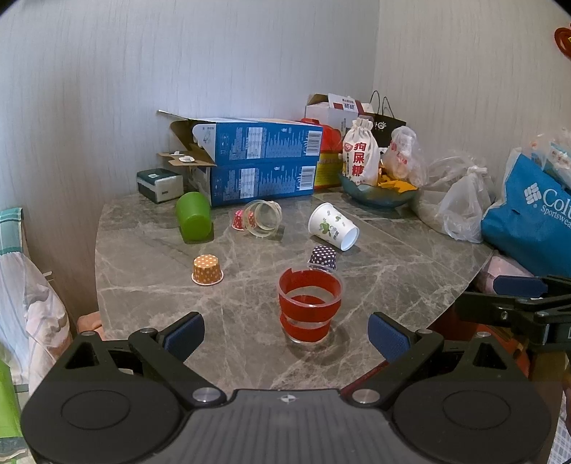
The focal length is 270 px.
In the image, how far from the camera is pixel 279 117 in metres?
0.904

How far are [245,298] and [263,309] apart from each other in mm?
33

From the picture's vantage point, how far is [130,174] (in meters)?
0.685

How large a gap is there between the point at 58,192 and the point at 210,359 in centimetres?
69.0

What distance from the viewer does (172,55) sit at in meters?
0.604

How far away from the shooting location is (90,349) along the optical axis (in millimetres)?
72

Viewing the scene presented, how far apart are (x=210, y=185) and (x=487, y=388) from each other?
2.022 ft

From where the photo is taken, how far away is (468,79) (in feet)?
2.349

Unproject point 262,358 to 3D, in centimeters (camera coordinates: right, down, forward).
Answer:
(-2.5, 13.5, 26.6)

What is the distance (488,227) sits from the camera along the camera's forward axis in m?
0.562

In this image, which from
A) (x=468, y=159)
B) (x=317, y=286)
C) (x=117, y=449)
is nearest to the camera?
(x=117, y=449)

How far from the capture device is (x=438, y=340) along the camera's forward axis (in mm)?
82

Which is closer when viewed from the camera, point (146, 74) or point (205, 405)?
point (205, 405)

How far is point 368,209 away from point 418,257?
0.243 meters

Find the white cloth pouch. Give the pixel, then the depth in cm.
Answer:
(360, 155), 67.1 cm

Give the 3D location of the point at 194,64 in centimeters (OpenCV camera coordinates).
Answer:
(-26.6, -50.0, 65.4)

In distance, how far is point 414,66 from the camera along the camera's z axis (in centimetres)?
88.3

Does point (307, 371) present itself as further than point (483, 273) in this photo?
No

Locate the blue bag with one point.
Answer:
[531,221]
